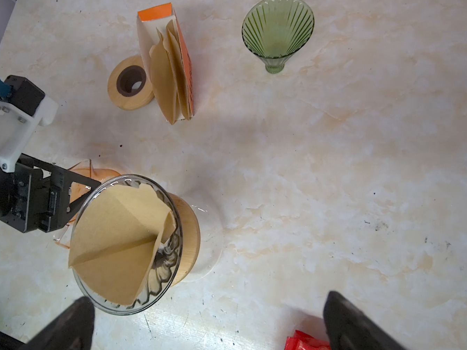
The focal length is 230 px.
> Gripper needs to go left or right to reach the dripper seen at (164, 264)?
The dripper seen at (164, 264)? left.
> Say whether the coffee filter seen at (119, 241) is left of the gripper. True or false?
True
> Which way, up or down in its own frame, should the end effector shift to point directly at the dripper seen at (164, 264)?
To aim directly at the dripper seen at (164, 264), the end effector must shift, in its own frame, down.
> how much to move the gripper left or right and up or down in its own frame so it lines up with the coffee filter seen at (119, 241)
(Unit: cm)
Move the gripper 8.9 cm to the left and 8.0 cm down.
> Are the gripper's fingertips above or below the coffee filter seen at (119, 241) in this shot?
In the shot, the gripper's fingertips are below the coffee filter seen at (119, 241).
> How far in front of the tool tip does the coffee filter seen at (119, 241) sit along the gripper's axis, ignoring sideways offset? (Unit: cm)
Approx. 12.4 cm.
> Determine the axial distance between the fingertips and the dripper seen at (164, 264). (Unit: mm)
The dripper seen at (164, 264): 82 mm.
